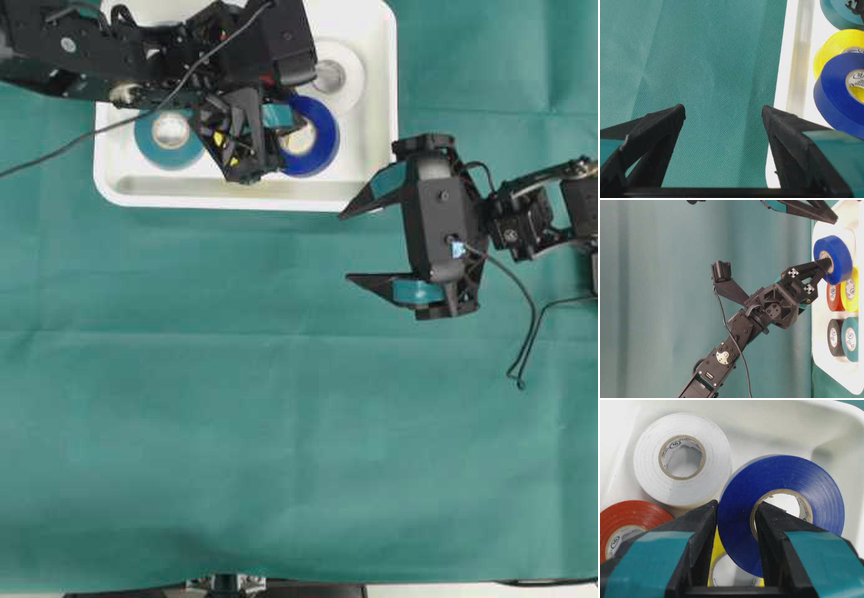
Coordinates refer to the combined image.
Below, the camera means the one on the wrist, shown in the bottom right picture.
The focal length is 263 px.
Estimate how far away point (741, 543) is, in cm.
13.7
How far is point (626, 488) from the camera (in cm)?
21.7
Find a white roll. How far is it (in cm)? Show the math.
Position in the image: (649, 470)
Endpoints: (633, 460), (731, 460)
Size in pixels = 731 - 633 = 98 px
Real size ~ 7.6 cm
Depth = focal length * real size / size in pixels = 263 * 7.6 / 98 = 20.4 cm
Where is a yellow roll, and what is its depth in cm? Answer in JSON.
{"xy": [718, 555], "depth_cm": 18.9}
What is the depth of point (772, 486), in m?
0.134
